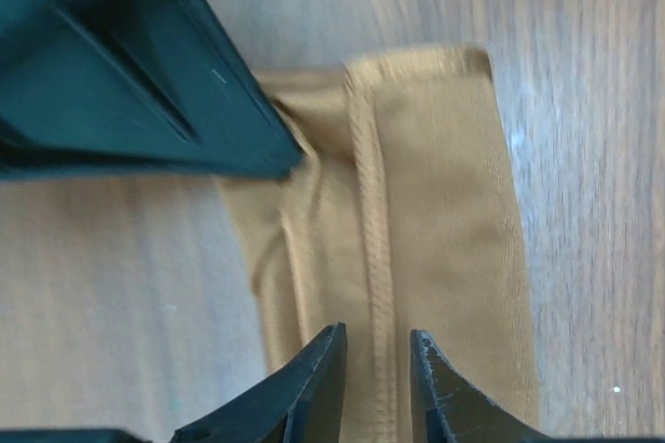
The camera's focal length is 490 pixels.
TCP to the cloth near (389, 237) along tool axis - 3.6 cm
